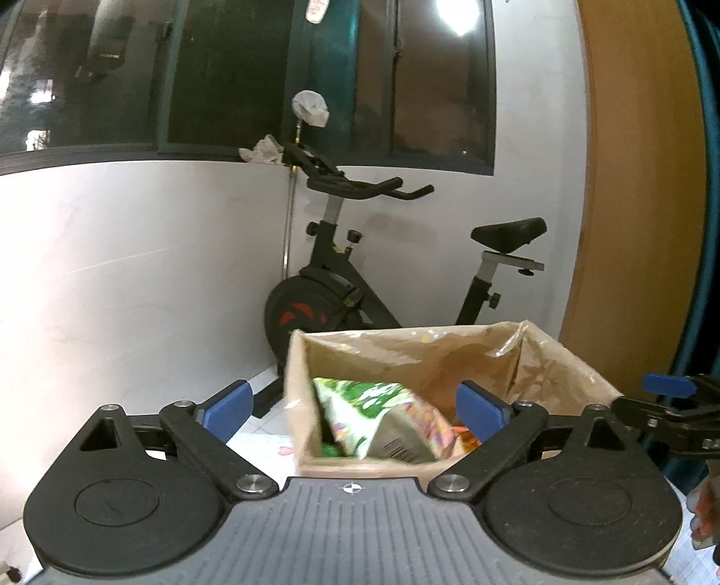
pixel (554, 374) ↔ the cardboard box at pixel (405, 355) distance: 172 millimeters.
the cardboard box at pixel (405, 355) camera distance: 365 millimeters.
the exercise bike at pixel (342, 288) camera distance: 1225 millimeters.
depth reading for pixel (605, 206): 522 millimeters.
pixel (450, 333) vs pixel (589, 435) farther: Pixel (450, 333).
